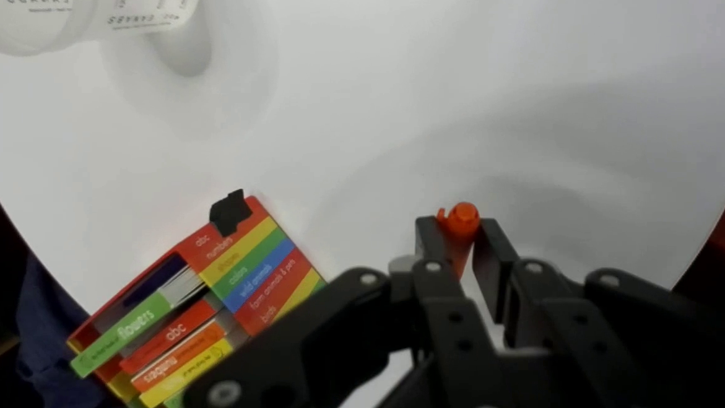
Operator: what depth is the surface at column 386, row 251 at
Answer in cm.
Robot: about 34.0 centimetres
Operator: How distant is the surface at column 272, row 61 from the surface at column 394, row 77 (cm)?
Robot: about 8.5 centimetres
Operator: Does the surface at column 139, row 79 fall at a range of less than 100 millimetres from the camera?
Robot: no
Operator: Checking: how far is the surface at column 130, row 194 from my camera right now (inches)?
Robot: about 15.1 inches
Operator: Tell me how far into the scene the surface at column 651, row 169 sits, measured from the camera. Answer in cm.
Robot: about 27.3 centimetres
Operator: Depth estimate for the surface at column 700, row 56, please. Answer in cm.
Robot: about 24.5 centimetres
